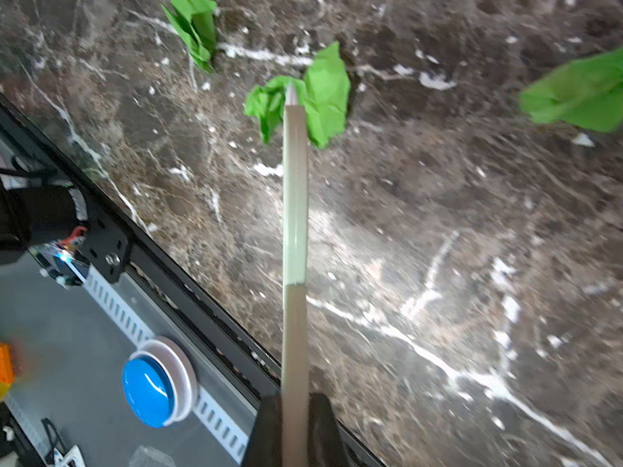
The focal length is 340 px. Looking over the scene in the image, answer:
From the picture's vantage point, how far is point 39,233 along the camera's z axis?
13.23 inches

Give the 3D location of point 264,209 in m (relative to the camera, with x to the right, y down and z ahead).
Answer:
(-0.041, -0.020, 0.288)

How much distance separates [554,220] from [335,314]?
6.22 inches

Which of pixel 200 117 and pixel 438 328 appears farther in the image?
pixel 200 117

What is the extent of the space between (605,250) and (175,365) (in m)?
0.357

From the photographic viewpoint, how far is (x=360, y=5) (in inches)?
8.93

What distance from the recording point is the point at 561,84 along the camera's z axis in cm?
18.0

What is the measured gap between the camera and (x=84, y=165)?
38.1 centimetres

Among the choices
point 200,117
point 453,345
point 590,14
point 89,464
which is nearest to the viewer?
point 590,14

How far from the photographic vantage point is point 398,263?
248mm

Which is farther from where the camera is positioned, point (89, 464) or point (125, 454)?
point (89, 464)

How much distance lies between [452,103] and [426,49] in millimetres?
36

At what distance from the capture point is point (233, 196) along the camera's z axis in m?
0.299

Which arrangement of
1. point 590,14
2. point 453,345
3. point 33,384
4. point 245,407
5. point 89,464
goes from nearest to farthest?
point 590,14 → point 453,345 → point 245,407 → point 89,464 → point 33,384

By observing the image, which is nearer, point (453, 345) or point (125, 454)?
point (453, 345)

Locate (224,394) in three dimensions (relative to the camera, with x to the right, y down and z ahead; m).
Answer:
(-0.090, 0.154, 0.343)

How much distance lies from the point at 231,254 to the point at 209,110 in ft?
0.410

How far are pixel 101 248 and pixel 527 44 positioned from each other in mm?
429

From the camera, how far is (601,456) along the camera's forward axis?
218 millimetres

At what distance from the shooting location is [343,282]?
26.9 cm

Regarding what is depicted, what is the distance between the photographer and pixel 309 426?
0.077m

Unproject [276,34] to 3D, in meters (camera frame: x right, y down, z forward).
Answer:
(-0.028, -0.145, 0.255)

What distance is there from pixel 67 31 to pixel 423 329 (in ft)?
1.518
